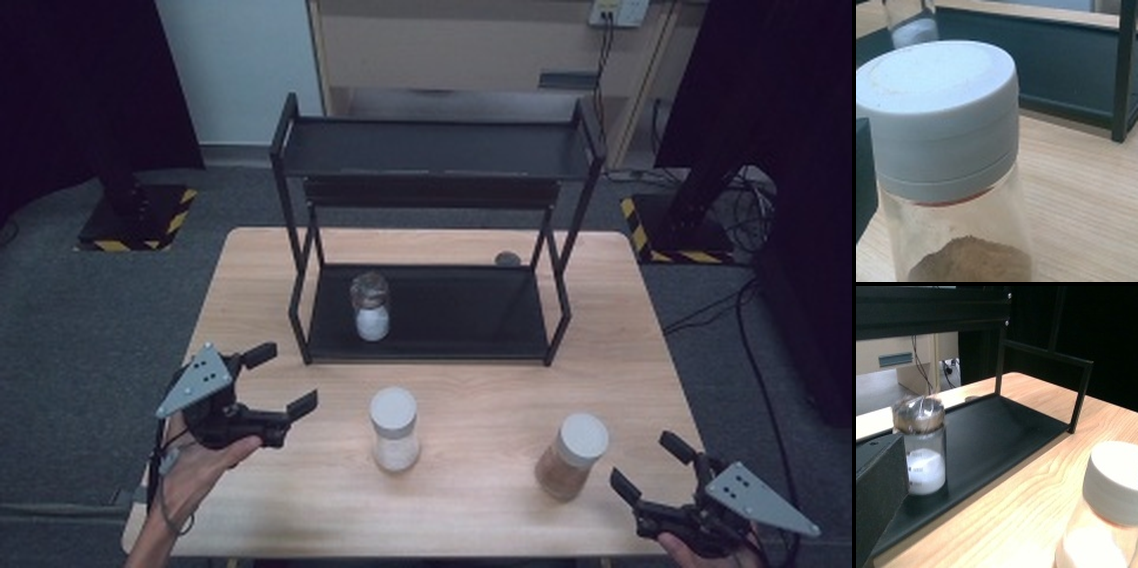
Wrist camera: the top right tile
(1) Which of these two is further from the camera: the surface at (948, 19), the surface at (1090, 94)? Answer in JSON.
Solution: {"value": "surface at (948, 19)"}
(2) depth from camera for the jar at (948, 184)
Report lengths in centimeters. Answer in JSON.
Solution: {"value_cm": 13.3}
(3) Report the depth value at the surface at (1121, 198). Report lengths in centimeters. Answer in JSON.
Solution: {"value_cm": 31.0}
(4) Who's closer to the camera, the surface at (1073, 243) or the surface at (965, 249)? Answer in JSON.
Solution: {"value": "surface at (965, 249)"}
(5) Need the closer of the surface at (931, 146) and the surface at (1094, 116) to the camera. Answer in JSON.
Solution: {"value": "surface at (931, 146)"}
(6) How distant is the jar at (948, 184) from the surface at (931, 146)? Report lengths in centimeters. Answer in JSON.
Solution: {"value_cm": 1.6}
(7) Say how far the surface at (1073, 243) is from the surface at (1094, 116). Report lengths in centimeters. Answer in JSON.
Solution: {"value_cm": 15.0}
